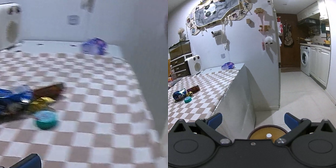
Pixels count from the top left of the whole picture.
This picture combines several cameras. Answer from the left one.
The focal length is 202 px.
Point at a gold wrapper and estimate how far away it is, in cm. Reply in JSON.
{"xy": [42, 103], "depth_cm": 43.8}
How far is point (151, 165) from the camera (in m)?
0.335
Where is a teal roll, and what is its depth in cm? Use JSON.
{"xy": [46, 119], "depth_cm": 39.6}
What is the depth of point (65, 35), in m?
1.071
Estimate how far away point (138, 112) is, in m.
0.477
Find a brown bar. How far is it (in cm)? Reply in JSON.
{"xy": [51, 89], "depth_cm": 47.3}
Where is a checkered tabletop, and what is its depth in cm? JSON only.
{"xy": [81, 128], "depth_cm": 41.0}
